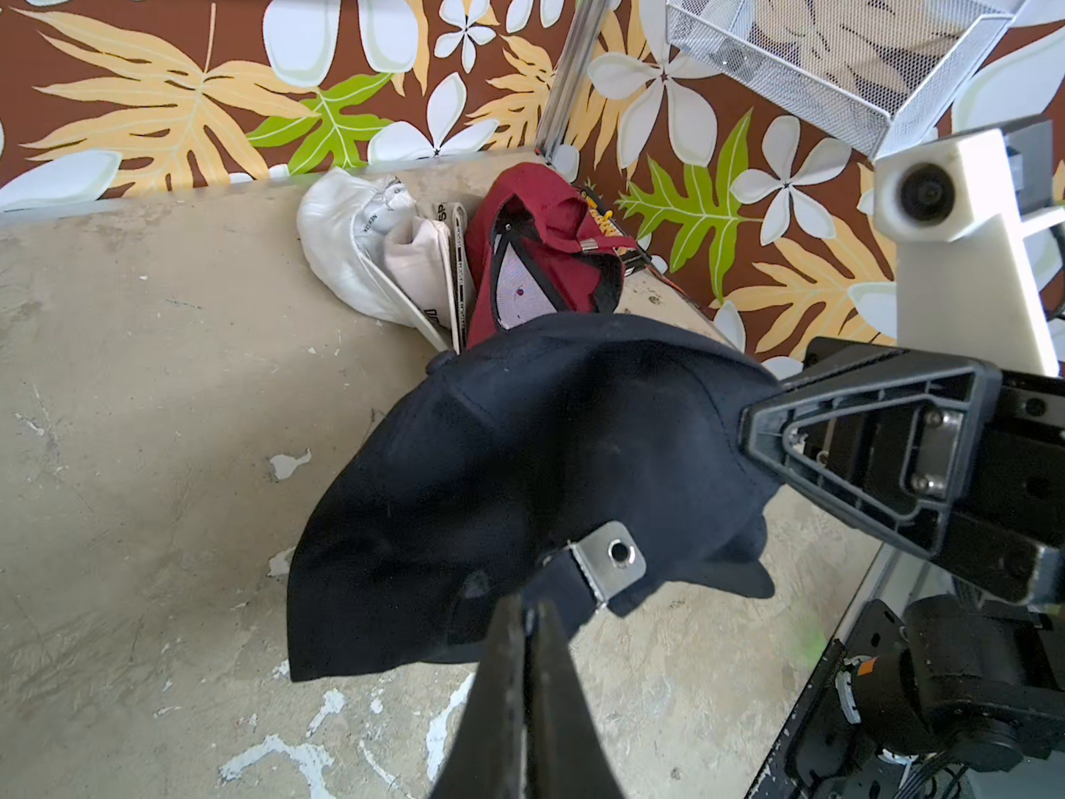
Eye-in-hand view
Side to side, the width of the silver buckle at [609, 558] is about 17 mm.
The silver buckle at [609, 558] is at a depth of 138 mm.
